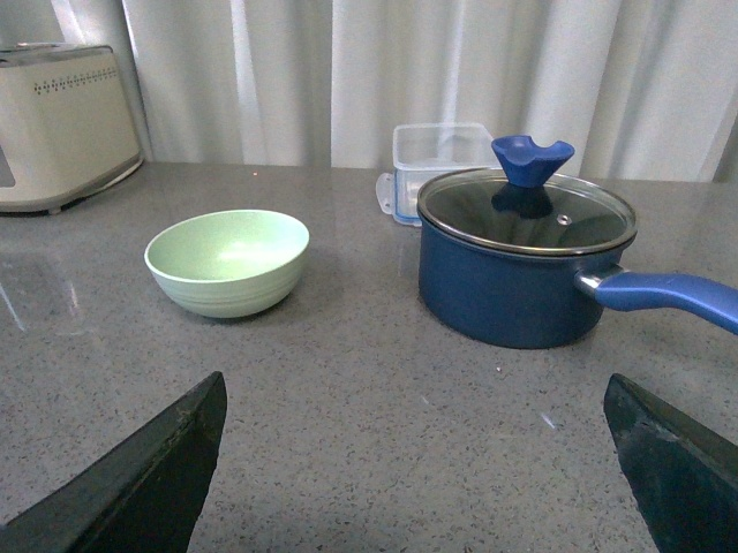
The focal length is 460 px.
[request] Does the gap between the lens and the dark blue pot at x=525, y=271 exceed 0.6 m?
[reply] No.
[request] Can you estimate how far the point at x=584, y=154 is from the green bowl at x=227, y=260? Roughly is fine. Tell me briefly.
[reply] It comes to 0.57 m.
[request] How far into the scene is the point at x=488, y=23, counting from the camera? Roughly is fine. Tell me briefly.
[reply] About 0.61 m.
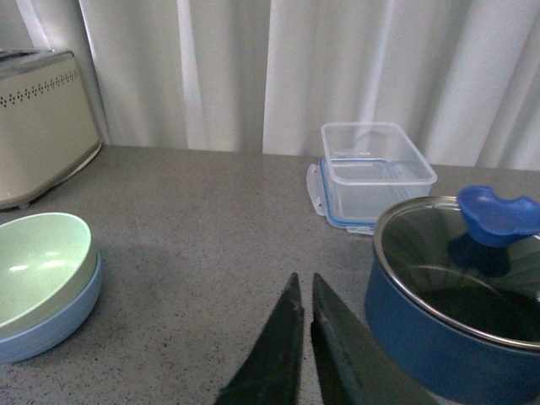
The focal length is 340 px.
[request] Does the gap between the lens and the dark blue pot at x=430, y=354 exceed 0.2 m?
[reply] Yes.
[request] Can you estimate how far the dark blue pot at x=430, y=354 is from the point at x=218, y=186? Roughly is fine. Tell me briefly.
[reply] It comes to 0.39 m.
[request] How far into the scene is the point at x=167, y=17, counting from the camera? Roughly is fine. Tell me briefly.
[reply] About 0.54 m.
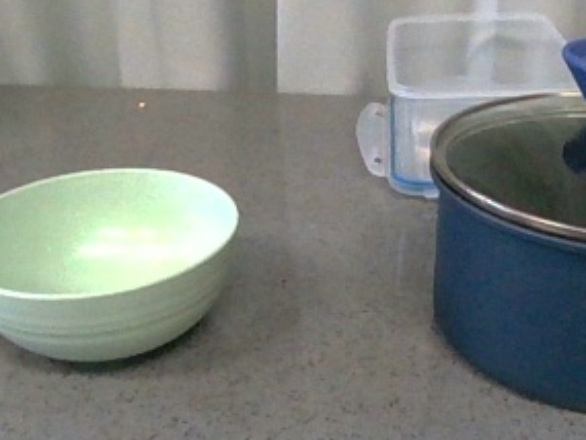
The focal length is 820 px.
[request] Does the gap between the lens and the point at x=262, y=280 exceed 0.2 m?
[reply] Yes.
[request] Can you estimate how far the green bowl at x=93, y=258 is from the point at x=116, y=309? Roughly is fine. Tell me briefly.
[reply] It comes to 0.11 m.
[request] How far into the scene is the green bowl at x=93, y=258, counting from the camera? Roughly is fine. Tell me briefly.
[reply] About 0.45 m.
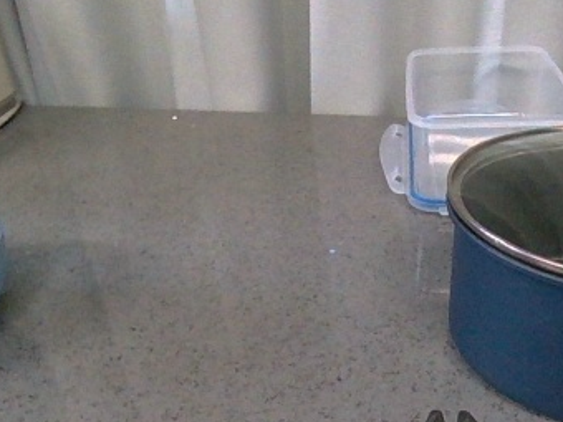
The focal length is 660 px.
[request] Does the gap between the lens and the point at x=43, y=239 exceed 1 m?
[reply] No.
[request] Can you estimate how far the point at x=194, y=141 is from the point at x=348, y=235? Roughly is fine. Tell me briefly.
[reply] It comes to 0.25 m.
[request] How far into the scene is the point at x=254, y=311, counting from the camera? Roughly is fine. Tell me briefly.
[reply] About 0.40 m.
